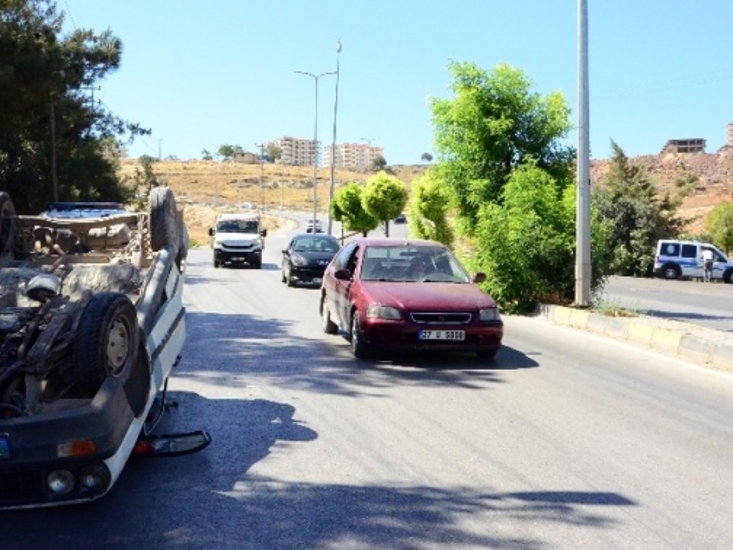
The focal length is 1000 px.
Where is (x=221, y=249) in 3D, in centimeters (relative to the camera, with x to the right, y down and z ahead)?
(-540, -95, 3710)

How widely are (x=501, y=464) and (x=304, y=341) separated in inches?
290

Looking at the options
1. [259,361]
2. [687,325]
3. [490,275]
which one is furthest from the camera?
[490,275]

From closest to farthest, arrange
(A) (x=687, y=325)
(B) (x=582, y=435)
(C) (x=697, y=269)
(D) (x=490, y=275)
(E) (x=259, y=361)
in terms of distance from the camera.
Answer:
1. (B) (x=582, y=435)
2. (E) (x=259, y=361)
3. (A) (x=687, y=325)
4. (D) (x=490, y=275)
5. (C) (x=697, y=269)

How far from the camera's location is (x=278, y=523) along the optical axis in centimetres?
564

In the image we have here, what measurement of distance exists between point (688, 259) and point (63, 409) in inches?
1792

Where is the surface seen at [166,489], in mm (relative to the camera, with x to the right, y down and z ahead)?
(-1266, 1360, 6296)

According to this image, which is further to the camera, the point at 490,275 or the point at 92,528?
the point at 490,275

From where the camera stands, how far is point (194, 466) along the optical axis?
271 inches

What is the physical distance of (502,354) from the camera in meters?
13.2

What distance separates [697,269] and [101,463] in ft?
148

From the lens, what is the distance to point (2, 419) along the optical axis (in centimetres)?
550

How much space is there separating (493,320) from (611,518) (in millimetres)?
6213

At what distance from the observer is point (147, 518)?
5.69 meters

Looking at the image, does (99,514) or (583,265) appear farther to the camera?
(583,265)

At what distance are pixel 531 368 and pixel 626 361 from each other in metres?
1.73

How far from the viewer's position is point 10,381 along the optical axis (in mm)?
5871

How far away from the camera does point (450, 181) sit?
73.5 ft

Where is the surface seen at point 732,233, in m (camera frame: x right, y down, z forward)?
(20.47, -2.35, 58.24)

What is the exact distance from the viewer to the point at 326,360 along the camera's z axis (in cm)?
1233

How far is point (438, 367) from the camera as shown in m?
11.9

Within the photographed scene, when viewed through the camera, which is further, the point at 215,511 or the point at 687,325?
the point at 687,325

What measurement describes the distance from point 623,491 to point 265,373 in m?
5.34
